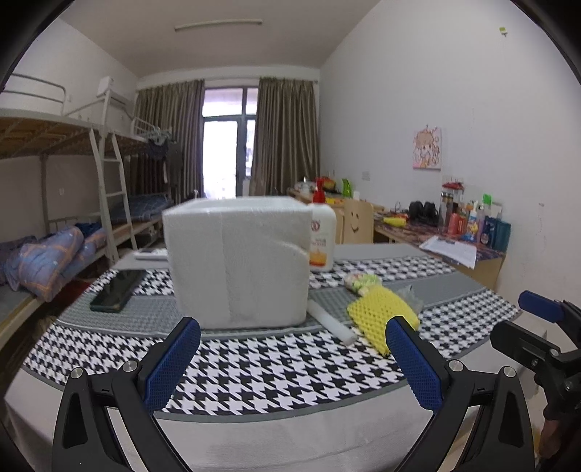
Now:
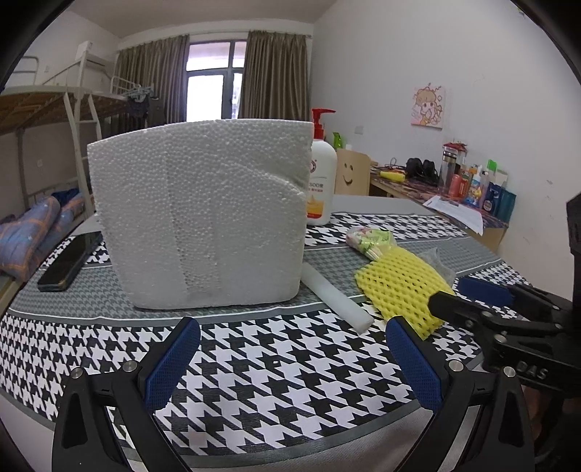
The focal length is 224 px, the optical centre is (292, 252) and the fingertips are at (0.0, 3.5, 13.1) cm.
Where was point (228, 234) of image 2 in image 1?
[260, 279]
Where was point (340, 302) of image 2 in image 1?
[334, 326]
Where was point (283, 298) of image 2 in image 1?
[295, 323]
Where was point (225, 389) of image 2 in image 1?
[255, 376]
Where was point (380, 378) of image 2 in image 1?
[359, 373]
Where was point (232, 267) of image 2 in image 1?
[261, 301]
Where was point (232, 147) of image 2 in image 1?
[264, 227]
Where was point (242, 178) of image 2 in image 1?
[269, 245]
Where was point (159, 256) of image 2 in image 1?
[213, 292]
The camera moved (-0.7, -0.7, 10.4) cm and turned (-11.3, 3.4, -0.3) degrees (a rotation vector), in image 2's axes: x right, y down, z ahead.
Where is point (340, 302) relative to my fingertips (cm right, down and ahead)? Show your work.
Match in image 1: (334, 326)
Lens distortion: too large to triangulate
Depth ≈ 21.0 cm
Right of the camera ≈ 4.6 cm
Down from the camera ≈ 4.9 cm
From the fingertips = (right, down, depth) − fingertips = (4.6, 4.9, 21.0) − (0.0, 3.5, 13.1) = (4.6, 1.4, 7.9) cm
Between the fingers? no
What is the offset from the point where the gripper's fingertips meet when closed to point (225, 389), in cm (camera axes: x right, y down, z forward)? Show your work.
Match in image 1: (255, 376)
Lens distortion: noticeable, but triangulation still works here
Corrected for the turn = (255, 376) rotated by (11.3, -3.4, 0.3) degrees = (244, 324)
Disparity in y = 324 − 389 = -65 px
Pixels from centre = 324 − 252 = 72 px
Depth = (focal length × move down − pixels from centre × move ahead) / disparity = (224 × (-0.7) − 72 × 10.4) / (-65) = (-156.8 − 748.8) / (-65) = -905.6 / (-65) = 13.9 cm
Right of the camera ≈ -5.0 cm
Down from the camera ≈ 10.1 cm
From the fingertips = (right, down, depth) − fingertips = (-5.0, 10.1, 13.9) − (0.0, 3.5, 13.1) = (-5.0, 6.6, 0.8) cm
Between the fingers? no
